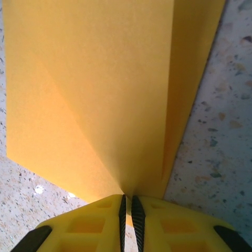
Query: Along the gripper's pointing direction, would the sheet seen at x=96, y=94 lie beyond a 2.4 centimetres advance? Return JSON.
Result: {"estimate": false}
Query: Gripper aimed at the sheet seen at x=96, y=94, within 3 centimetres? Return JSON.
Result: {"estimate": false}
